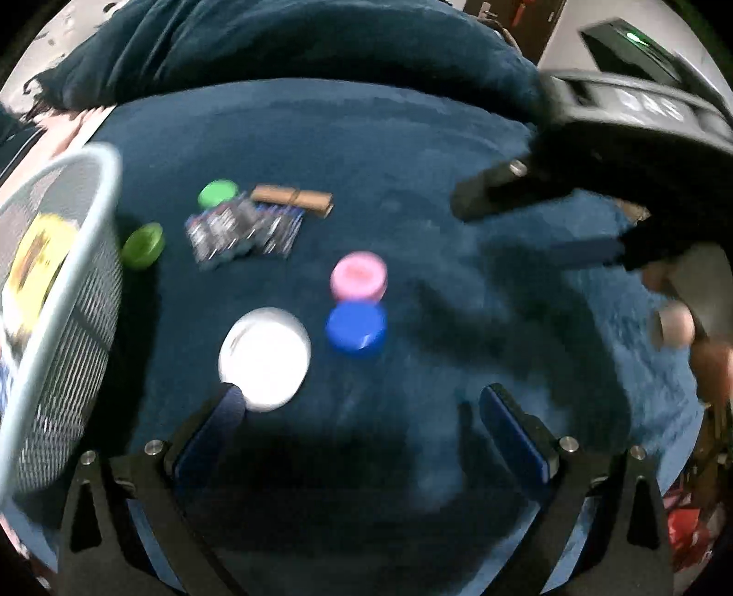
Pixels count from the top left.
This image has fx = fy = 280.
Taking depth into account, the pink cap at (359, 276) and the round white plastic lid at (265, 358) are 0.066 meters apart.
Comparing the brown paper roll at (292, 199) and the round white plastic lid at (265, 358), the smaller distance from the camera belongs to the round white plastic lid.
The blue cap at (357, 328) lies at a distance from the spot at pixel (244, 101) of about 0.418 meters.
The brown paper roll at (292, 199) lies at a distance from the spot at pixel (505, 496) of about 0.232 meters.
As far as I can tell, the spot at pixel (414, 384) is 0.137 meters from the camera.
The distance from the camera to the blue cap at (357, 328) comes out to 0.133 meters.
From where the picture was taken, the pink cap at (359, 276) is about 0.155 meters away.
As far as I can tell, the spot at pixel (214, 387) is 0.120 meters from the camera.
